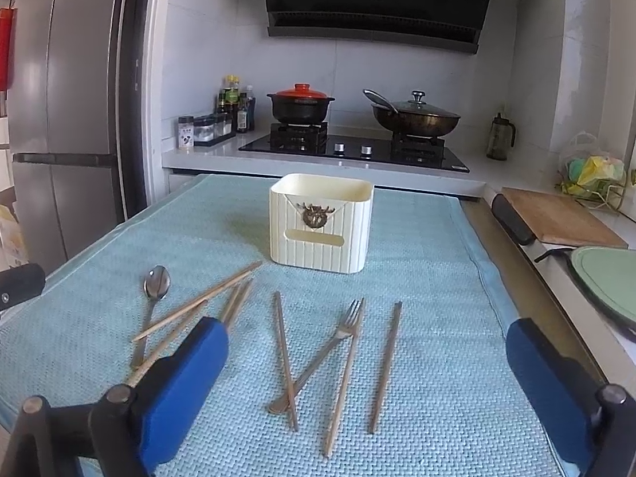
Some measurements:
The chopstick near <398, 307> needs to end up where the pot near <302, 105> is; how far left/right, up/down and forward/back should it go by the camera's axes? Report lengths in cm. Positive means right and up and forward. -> (-26.9, 52.1, 68.7)
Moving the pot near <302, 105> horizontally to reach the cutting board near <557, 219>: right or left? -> right
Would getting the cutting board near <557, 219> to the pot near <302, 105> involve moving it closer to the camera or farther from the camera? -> farther
